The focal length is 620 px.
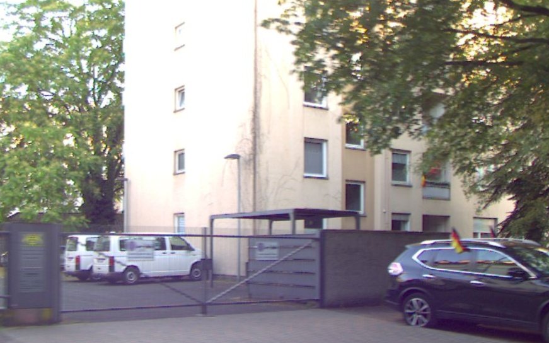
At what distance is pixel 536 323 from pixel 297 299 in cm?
567

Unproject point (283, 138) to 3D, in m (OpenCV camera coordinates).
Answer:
(0.31, -1.24, 25.44)

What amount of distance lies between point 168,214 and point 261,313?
16.9 meters

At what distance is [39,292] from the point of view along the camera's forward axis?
10.3 m

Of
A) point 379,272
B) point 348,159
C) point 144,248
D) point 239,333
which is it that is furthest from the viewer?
point 348,159

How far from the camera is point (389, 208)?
29321mm

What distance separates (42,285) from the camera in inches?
407

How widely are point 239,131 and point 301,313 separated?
42.9ft

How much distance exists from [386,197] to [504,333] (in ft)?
57.7

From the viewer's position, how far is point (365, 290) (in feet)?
51.2

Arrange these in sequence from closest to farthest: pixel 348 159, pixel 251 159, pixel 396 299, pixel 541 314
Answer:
pixel 541 314
pixel 396 299
pixel 251 159
pixel 348 159

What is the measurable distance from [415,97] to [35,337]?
845cm

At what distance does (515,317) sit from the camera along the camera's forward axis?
36.0ft

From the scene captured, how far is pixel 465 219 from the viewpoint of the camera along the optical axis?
1287 inches

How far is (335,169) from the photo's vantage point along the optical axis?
27.1m

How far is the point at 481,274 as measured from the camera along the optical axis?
37.5ft

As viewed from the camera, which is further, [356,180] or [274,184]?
[356,180]

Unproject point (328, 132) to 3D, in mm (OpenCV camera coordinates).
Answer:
(2127, -1515, 27011)

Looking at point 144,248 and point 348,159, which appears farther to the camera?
point 348,159

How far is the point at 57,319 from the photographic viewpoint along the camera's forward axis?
1042cm

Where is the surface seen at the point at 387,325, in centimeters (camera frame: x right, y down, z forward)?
(201, 270, 1159)

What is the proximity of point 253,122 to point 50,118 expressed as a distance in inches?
605

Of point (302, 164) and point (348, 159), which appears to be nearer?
point (302, 164)
